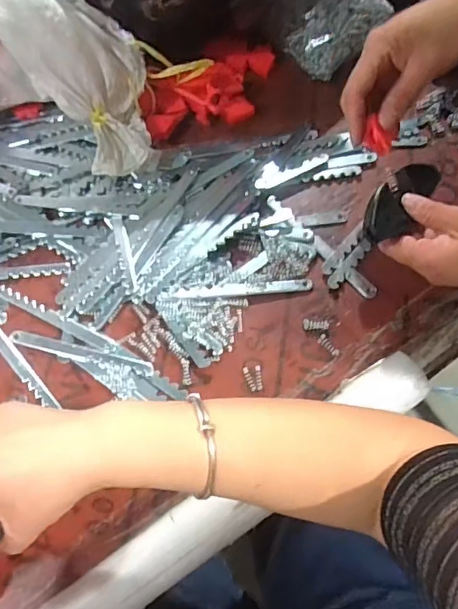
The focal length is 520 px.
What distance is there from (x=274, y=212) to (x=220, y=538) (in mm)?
310

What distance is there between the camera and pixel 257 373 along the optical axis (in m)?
0.465

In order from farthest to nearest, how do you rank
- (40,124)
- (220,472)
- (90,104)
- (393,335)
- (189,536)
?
(40,124) > (90,104) > (393,335) > (189,536) > (220,472)

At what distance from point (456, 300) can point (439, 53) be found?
0.683ft

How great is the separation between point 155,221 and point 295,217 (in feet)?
0.470

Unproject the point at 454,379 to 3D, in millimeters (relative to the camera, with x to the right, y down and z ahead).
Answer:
(498, 166, 1149)

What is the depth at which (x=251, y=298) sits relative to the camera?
0.495 metres

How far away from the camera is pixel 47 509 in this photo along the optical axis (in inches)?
12.62

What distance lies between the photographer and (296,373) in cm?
46.4

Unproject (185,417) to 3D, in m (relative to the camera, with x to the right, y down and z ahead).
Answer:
(-0.027, 0.071, 0.320)

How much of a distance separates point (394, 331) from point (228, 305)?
0.506ft

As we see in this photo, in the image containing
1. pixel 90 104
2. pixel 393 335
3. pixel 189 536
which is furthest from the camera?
pixel 90 104

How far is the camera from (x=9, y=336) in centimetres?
49.6

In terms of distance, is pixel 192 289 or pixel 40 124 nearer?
pixel 192 289

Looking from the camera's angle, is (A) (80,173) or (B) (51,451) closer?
(B) (51,451)

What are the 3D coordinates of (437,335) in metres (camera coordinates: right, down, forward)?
(0.188, 0.028, 0.469)

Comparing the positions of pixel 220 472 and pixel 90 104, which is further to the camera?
pixel 90 104

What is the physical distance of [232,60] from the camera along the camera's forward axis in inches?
24.88

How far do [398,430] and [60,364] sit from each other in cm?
31.3

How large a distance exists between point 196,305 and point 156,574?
0.762 ft

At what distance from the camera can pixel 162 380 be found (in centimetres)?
46.6

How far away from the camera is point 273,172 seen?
1.809ft

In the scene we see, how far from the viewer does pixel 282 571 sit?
1.823ft
